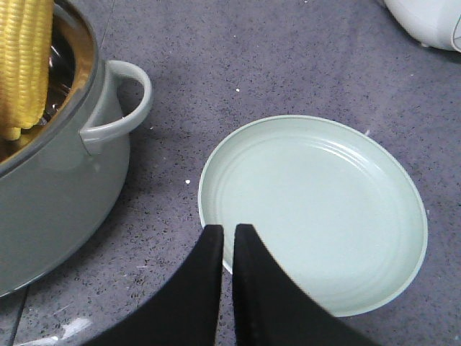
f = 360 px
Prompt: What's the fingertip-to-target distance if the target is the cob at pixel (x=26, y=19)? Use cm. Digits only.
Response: 24.1

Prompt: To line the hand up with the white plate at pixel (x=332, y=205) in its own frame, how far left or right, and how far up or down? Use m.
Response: 0.098 right and 0.088 down

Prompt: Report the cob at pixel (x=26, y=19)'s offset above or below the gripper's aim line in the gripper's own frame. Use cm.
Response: 7.4 up

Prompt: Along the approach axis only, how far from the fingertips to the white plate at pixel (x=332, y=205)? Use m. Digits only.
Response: 0.199

